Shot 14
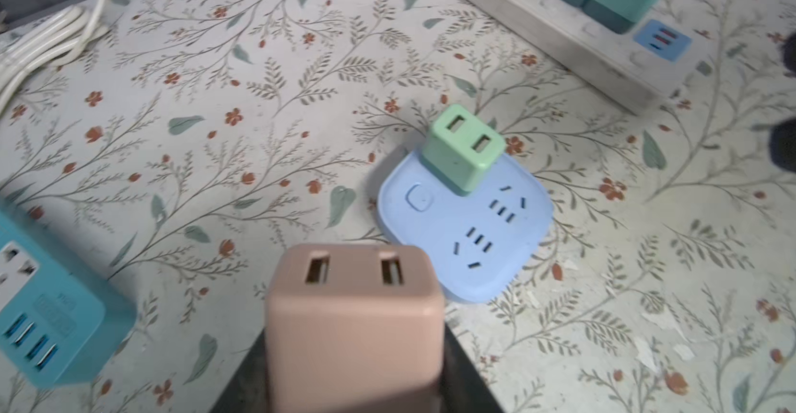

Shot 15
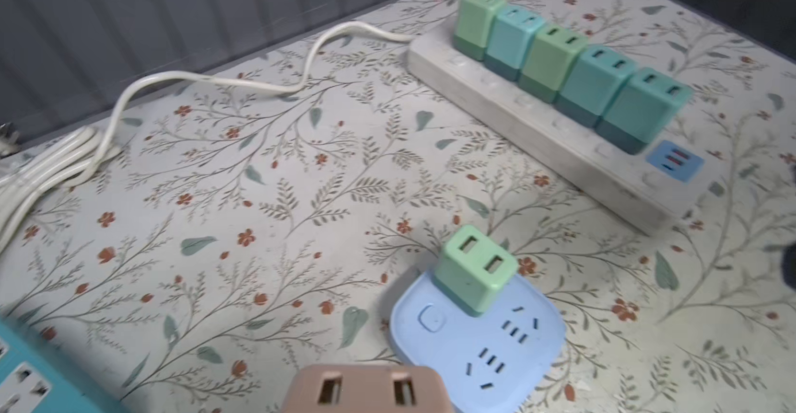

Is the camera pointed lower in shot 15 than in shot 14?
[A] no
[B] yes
A
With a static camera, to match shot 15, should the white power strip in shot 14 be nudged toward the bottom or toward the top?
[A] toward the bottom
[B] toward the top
A
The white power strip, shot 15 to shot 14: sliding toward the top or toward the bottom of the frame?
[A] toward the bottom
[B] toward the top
B
